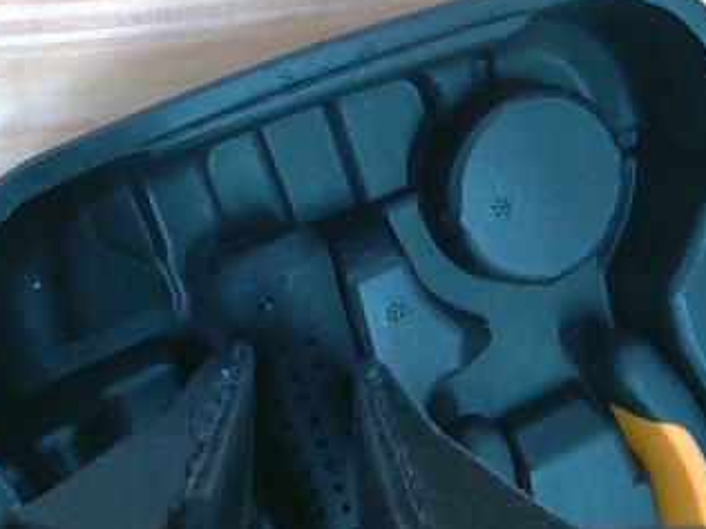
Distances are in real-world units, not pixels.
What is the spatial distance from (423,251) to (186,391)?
0.058 meters

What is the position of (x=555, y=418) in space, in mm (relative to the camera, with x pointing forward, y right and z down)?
(173, 39, 30)

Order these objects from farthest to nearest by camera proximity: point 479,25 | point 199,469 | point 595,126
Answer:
point 595,126
point 479,25
point 199,469

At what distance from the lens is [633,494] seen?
6.96 inches

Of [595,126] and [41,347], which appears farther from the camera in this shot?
[595,126]

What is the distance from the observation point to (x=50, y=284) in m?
0.142

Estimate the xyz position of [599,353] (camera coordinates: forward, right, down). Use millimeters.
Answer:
(173, 48, 17)

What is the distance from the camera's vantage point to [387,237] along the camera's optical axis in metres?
0.153

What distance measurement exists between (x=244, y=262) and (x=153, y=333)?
0.070 ft

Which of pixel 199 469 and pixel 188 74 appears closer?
pixel 199 469

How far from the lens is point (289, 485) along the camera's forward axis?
148 millimetres

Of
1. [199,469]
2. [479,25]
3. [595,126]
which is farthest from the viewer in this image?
[595,126]

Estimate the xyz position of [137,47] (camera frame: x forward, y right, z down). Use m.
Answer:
(0.151, -0.038, -0.038)

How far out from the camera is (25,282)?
13.9cm

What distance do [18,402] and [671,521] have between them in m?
0.130

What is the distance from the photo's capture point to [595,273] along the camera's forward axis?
175mm

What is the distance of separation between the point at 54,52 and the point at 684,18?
10.6 cm

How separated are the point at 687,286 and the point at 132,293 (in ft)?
0.330

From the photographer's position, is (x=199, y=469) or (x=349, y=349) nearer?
(x=199, y=469)

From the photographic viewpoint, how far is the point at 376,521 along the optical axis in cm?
9.7

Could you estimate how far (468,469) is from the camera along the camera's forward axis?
0.095 m

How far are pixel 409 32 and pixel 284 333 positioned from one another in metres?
0.052

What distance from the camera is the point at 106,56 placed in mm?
149
